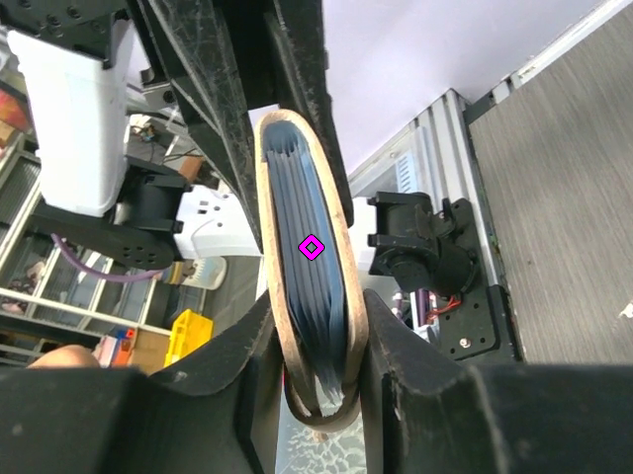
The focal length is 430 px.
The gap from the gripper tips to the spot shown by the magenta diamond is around 1.9 in.
